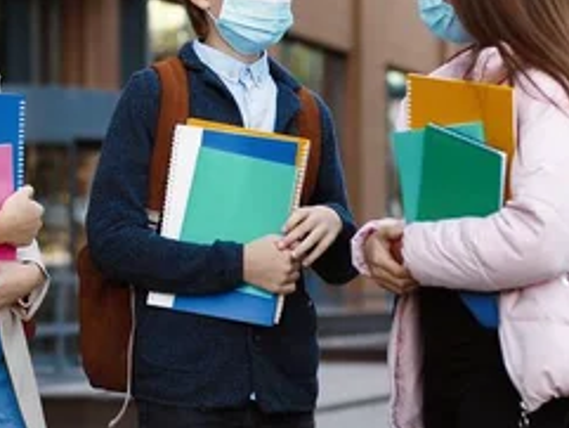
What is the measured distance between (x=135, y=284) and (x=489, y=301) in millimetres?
684

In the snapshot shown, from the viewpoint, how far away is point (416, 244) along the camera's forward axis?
3980 mm

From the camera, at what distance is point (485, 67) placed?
13.5ft

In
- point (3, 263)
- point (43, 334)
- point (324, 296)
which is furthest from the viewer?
point (324, 296)

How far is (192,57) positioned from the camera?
4.26 meters

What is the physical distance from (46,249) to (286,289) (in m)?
15.2

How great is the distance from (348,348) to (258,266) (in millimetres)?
20119

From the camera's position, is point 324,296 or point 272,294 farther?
point 324,296

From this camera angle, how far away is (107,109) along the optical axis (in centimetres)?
1961

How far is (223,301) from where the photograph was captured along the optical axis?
408 cm

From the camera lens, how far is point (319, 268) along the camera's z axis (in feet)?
14.1

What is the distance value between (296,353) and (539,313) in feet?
1.70

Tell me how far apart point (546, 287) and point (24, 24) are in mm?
20163

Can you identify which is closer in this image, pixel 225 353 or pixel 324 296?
pixel 225 353

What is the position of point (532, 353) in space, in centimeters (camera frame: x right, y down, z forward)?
(46, 26, 392)

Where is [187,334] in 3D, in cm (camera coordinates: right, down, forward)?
(-19, 23, 411)

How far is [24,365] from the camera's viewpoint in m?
3.99

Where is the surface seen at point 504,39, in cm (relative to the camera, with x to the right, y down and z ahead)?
(42, -33, 403)

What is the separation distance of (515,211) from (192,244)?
0.62 m

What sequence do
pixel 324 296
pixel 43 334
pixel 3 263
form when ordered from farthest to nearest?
pixel 324 296 > pixel 43 334 > pixel 3 263

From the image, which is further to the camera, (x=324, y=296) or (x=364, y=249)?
(x=324, y=296)

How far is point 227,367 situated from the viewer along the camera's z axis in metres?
4.09

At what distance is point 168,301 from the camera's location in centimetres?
410
